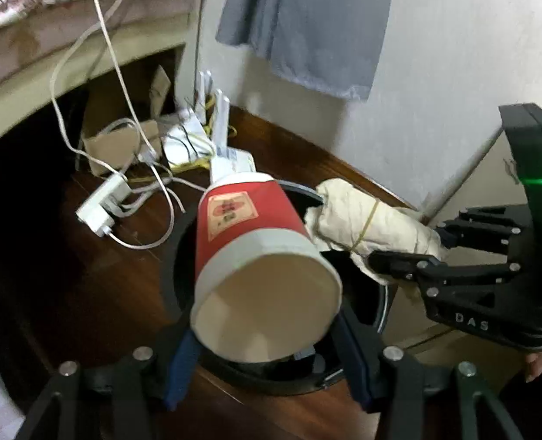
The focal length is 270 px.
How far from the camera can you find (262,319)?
89 millimetres

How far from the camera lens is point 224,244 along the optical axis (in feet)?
0.297

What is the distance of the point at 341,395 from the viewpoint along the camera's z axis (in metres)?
0.399

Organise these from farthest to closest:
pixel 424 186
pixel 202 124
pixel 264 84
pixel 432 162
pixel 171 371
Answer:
pixel 202 124 → pixel 264 84 → pixel 424 186 → pixel 432 162 → pixel 171 371

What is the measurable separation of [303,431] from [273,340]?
40.8 centimetres

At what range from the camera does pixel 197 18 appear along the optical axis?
1.814 ft

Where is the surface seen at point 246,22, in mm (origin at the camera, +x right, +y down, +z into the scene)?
(-41, -360, 387)

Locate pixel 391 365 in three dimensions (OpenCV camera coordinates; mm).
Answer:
(37, 43, 66)

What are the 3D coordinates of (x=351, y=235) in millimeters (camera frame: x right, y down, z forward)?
(56, 10, 179)

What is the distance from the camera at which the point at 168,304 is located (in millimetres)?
220

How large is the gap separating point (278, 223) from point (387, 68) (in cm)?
52.8

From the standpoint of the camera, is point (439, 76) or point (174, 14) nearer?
point (439, 76)

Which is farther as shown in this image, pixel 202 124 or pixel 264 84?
pixel 202 124

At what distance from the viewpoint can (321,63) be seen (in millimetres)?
343

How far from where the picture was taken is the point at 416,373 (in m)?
0.061

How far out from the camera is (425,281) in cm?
13.6

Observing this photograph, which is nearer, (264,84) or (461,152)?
(461,152)

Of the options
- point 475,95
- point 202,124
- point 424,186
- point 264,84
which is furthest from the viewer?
point 202,124

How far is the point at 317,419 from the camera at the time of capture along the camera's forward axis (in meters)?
0.367

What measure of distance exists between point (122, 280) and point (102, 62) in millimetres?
457

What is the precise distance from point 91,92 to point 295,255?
0.782 m

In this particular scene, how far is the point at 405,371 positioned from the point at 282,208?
0.078 meters

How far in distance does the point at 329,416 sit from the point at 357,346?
0.429 m
